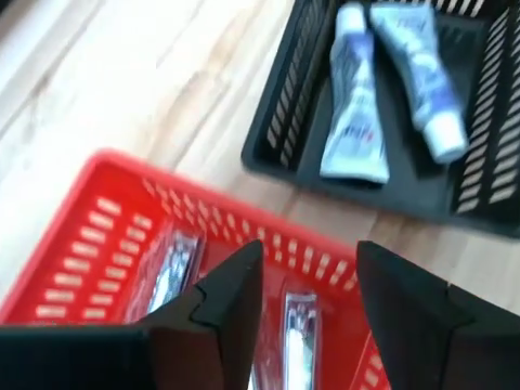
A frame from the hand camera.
Q1. In the camera image, which side of the gripper is the white tube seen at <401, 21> on: left or right? Format: JSON
A1. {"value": "right"}

Q2. Out of reach or not: with a 7.6 cm straight-line reach from the fingertips, is the white cap seen at <444, 129> out of reach? Format: JSON
A2. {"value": true}

Q3. the move from the black basket seen at <478, 194> to the white cap seen at <444, 129> in camera left/right, up/down, forward/back? [cm] Count right and down and forward as positive. Format: JSON
A3. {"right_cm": -1.1, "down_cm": -3.2, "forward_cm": 1.0}

Q4. Toward the black basket seen at <478, 194>, does the white tube need to move up or down in the image? Format: JSON
A4. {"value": "down"}

